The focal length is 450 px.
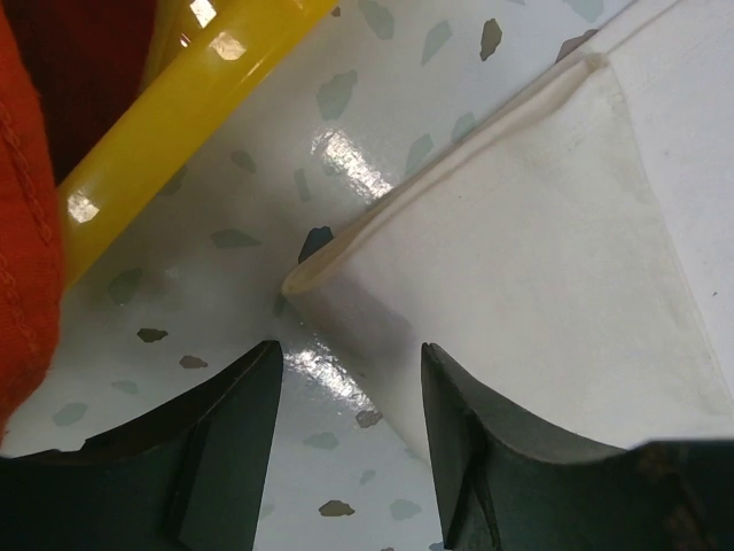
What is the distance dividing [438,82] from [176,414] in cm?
12.4

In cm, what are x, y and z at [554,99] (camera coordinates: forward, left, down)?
(15.7, -6.4, -6.4)

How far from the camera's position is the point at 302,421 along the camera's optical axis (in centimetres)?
17.0

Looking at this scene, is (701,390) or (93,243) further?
(701,390)

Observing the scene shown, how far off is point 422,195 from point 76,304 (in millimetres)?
117

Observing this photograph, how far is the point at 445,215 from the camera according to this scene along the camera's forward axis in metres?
0.159

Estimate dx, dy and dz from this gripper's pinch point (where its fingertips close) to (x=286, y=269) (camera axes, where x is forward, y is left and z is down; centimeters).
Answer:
(0.3, 2.2, -2.8)

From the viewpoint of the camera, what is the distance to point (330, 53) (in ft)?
0.444

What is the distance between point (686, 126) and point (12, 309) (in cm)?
21.6

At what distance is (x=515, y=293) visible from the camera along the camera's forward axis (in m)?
0.176

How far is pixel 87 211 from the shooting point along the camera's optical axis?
0.076m

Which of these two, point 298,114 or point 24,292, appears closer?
point 24,292

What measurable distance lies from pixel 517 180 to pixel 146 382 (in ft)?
0.487

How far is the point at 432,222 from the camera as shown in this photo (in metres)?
0.159

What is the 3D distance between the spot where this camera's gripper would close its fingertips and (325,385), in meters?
0.027

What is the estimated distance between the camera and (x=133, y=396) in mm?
151

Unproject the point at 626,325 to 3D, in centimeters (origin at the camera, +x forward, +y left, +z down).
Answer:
(19.5, -11.1, 2.0)

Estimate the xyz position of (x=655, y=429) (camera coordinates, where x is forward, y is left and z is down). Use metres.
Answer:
(0.219, -0.139, 0.075)

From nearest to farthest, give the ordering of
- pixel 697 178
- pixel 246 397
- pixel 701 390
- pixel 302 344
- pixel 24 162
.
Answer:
pixel 24 162
pixel 246 397
pixel 302 344
pixel 697 178
pixel 701 390

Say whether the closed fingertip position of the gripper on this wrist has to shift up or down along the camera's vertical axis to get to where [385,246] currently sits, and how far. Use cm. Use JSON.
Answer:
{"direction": "up", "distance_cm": 3.6}

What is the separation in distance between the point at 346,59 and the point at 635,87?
0.355 ft

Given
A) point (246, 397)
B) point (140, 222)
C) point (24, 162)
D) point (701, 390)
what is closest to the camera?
point (24, 162)

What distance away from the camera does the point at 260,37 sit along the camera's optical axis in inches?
2.97

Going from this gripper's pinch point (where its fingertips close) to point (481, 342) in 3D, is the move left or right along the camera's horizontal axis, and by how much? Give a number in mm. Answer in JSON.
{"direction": "right", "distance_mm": 51}

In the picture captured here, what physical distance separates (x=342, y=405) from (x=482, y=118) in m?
0.116

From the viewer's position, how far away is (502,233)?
16.7cm

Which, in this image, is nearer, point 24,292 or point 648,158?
point 24,292
